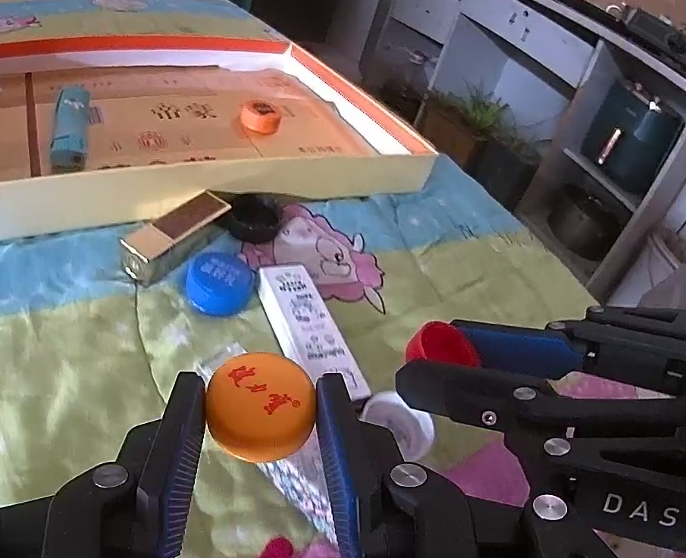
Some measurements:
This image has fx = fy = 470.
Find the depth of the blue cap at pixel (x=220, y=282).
19.6 cm

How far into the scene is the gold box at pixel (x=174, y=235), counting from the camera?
20.1 cm

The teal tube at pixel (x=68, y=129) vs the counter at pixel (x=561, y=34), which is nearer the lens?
The teal tube

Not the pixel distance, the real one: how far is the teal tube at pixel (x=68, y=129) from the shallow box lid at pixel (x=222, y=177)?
10.5 cm

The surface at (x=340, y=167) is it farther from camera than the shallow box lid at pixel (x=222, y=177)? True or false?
True

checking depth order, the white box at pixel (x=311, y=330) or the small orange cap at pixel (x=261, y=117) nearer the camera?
The white box

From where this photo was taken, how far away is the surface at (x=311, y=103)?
39.0 cm

